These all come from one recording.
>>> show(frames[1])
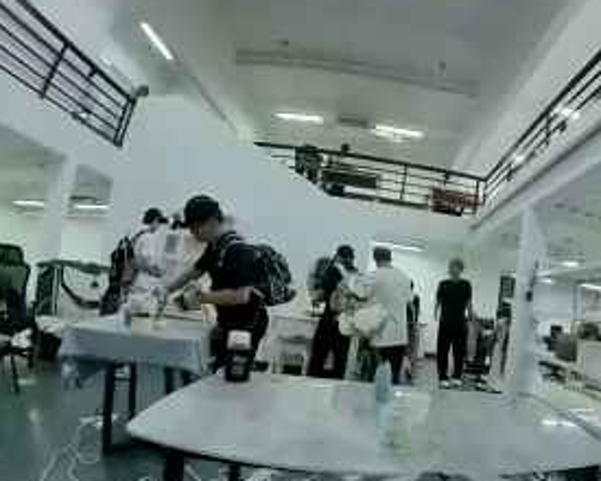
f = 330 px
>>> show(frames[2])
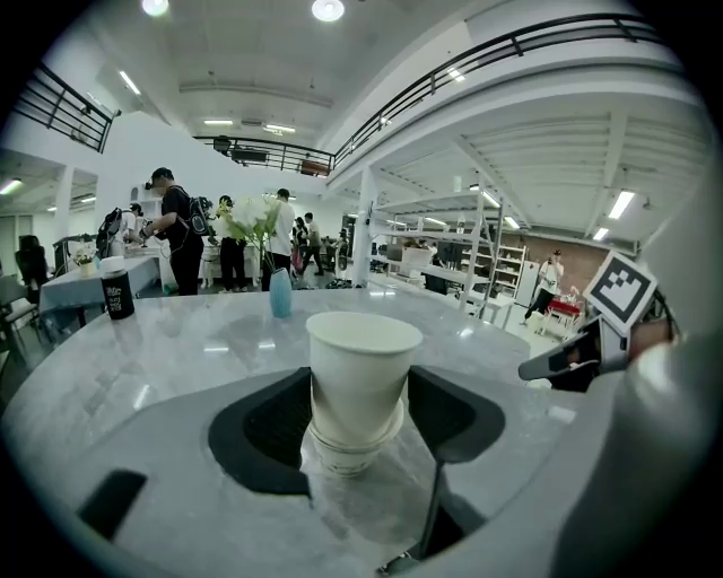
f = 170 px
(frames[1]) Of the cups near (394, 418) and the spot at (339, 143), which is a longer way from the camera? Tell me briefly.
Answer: The spot at (339, 143) is more distant.
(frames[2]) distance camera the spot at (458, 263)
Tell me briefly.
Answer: I'd estimate 5.70m.
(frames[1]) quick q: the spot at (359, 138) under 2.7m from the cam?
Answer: Nope
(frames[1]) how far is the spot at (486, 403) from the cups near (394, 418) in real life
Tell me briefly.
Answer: ~0.55m
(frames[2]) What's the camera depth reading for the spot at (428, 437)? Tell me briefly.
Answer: Somewhere near 0.06m.
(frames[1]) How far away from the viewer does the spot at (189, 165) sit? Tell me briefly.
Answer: Somewhere near 4.74m.
